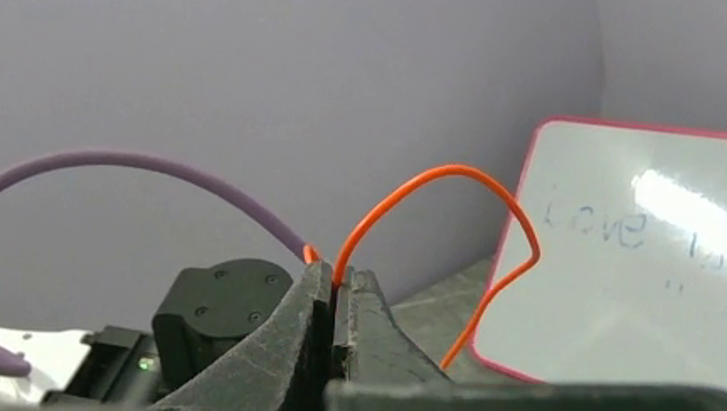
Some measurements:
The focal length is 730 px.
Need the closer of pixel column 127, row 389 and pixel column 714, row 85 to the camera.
Pixel column 127, row 389
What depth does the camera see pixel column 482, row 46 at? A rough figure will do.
~0.88 meters
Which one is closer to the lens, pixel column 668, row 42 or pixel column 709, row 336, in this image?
Pixel column 709, row 336
